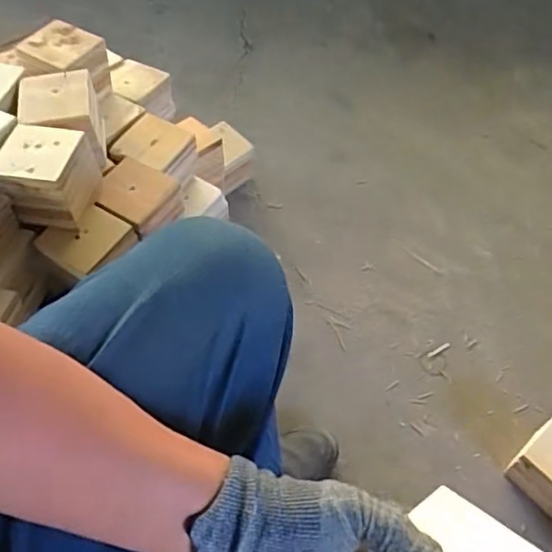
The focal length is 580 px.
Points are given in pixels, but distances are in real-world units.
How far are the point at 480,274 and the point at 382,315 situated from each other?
227mm

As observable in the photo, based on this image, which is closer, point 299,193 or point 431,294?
point 431,294

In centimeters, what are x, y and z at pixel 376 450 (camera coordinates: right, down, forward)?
(15.3, 26.6, 89.9)

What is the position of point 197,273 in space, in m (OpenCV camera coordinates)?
(-0.060, -0.002, 0.447)

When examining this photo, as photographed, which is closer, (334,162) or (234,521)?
(234,521)

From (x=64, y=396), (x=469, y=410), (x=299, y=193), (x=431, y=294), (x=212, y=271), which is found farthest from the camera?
(x=299, y=193)

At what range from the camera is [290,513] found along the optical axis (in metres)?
0.39

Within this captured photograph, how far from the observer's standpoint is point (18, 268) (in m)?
0.77

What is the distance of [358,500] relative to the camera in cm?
39.4

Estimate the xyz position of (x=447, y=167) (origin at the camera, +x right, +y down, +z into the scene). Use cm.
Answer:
(38.6, -24.5, 129.3)

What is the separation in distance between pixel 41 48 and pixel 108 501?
688 millimetres

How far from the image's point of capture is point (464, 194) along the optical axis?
1.23m

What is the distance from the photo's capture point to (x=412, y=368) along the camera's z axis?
0.97m

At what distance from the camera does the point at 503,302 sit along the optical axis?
3.488 ft

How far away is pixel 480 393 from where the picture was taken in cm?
94.8

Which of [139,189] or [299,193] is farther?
[299,193]

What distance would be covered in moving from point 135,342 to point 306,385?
0.56 metres

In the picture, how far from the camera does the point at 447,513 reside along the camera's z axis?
1.381 ft

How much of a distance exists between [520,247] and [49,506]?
102.3 centimetres

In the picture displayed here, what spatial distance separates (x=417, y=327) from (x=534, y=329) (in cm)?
21.3

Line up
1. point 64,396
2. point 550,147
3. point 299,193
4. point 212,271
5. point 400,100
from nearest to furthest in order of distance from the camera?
point 64,396, point 212,271, point 299,193, point 550,147, point 400,100

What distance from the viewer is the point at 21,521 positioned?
0.38 m

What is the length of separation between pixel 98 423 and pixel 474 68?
1.54 m
